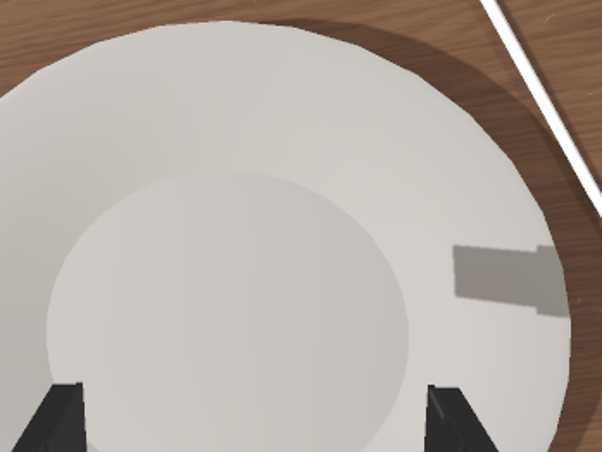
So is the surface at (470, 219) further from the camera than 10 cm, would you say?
Yep.
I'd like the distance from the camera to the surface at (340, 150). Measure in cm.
I'd say 21.0 cm.
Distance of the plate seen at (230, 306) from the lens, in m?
Roughly 0.232 m.
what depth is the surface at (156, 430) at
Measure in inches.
It's about 9.7 in away.
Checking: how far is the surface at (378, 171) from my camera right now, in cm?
Estimated at 21.4 cm.
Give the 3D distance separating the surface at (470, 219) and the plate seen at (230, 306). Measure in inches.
They're about 3.7 in apart.
